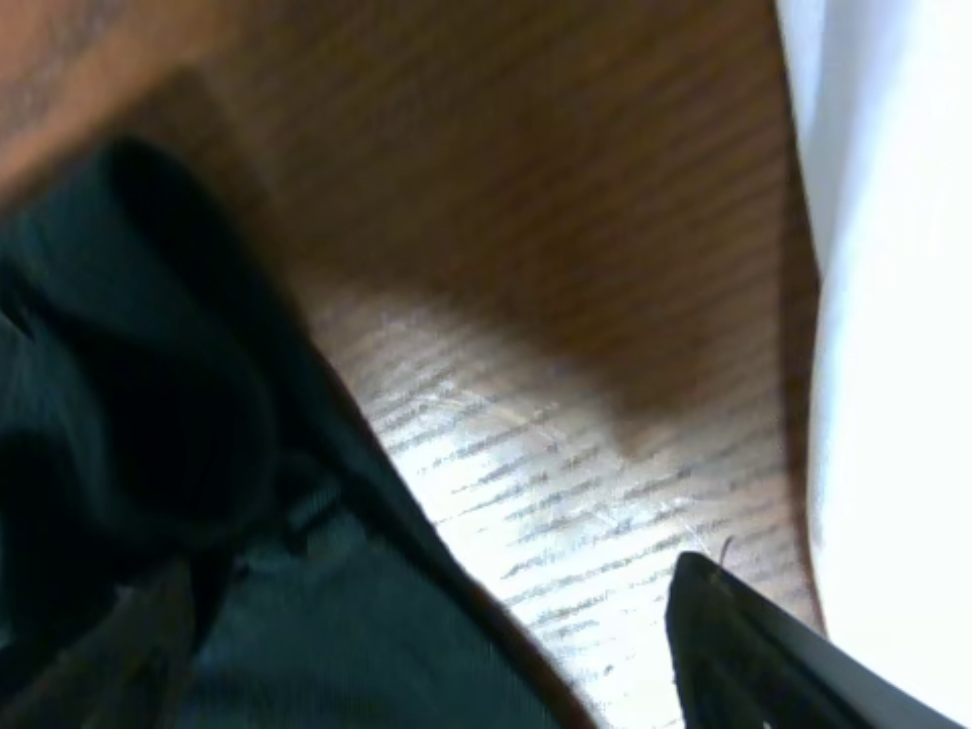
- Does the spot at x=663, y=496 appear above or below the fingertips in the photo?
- above
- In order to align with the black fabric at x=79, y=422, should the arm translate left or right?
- left
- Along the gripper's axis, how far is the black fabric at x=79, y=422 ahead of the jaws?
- ~3.3 cm
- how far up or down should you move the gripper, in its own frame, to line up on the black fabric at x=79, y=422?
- up by 1.0 cm
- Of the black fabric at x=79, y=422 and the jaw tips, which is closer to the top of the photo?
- the black fabric at x=79, y=422
